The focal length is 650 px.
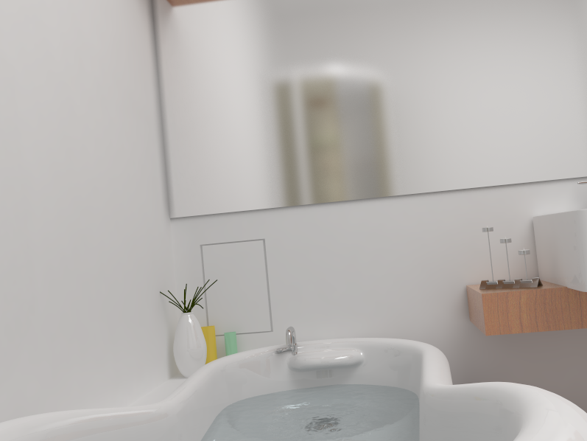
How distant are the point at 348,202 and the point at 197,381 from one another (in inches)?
34.7

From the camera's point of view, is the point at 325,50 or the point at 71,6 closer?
the point at 71,6

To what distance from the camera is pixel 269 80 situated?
2367mm

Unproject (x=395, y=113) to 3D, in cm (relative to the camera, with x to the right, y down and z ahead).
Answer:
(36, -38, 230)

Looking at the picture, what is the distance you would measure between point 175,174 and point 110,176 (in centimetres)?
51

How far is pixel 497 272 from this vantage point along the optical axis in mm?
2246

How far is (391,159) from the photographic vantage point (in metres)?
2.30

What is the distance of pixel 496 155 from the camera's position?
2.25m

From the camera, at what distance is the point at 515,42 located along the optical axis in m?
2.25

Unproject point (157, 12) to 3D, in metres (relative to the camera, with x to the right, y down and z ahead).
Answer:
(-0.50, -0.77, 2.43)

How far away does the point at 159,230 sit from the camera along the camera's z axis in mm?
2277

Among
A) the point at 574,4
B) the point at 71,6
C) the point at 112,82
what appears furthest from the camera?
the point at 574,4

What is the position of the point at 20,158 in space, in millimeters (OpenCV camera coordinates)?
(-595, -136, 1432)

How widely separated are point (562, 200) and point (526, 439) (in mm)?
1652

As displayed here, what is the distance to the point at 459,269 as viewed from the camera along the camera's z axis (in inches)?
89.2

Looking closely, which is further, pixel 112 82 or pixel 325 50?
pixel 325 50

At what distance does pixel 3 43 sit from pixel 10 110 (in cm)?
14

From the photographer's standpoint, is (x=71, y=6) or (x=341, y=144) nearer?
(x=71, y=6)

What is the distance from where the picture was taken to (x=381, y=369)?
2104mm

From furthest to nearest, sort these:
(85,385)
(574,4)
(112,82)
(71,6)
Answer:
(574,4) > (112,82) > (71,6) > (85,385)

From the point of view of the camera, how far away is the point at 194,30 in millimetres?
2409

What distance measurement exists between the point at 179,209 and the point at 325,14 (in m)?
0.88

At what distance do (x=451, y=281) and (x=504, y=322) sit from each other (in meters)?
0.39
